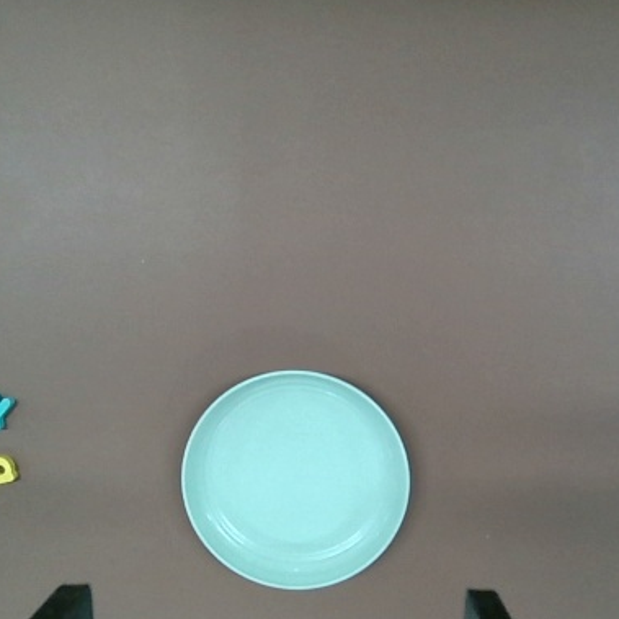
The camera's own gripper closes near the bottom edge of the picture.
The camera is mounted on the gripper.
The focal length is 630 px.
Query: Please tell me the depth of the round pale mint-green plate located at column 294, row 477 as seen from the camera. Round it. Write numbers in words.
Result: Fifty-seven centimetres
